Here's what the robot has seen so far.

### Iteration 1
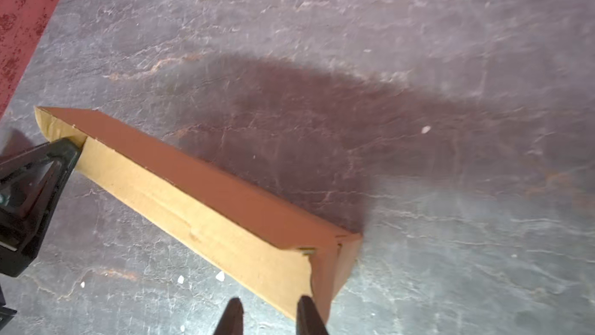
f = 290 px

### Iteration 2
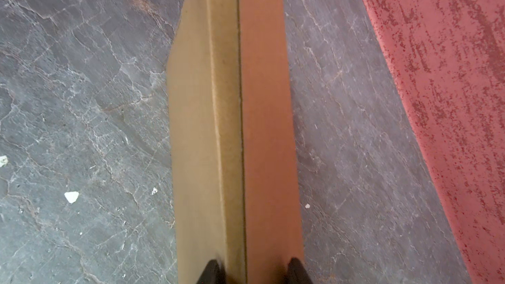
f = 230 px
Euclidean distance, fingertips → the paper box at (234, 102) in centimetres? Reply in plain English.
It's 6.5cm.
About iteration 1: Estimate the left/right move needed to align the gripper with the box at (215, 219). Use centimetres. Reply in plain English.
2.5cm to the left, approximately.
